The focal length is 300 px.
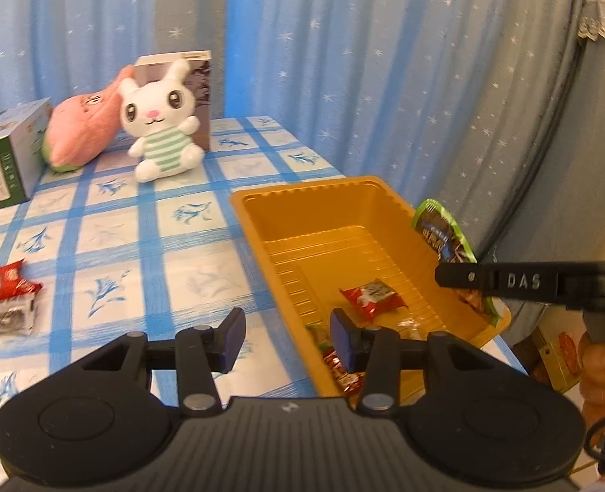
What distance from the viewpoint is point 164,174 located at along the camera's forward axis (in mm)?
447

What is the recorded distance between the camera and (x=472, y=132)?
0.929 metres

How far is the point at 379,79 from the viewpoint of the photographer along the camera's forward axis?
68.7 cm

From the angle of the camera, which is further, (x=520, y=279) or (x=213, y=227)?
(x=213, y=227)

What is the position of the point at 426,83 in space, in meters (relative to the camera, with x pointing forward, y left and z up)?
(0.769, -0.378, 0.484)

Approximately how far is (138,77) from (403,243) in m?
0.500

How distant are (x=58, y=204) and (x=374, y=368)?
1.708 ft

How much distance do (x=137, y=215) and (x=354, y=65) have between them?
0.635m

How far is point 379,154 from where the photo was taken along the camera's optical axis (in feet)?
2.962

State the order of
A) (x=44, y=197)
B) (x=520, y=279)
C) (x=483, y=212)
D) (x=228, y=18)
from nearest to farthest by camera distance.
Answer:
1. (x=520, y=279)
2. (x=44, y=197)
3. (x=228, y=18)
4. (x=483, y=212)

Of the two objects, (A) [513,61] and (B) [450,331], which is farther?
(A) [513,61]

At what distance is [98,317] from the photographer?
0.865ft

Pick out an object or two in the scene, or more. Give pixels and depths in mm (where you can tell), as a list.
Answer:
- table [142,244]: 350 mm
- clear-wrapped dark snack [7,319]
- red candy [373,299]: 302 mm
- orange tray [256,211]

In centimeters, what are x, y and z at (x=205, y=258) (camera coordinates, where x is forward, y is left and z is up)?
(35.1, 11.5, -1.5)

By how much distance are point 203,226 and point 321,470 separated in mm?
379

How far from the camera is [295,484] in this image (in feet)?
0.129

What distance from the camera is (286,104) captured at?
2.438 feet

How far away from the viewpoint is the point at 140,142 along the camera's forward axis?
0.417 m
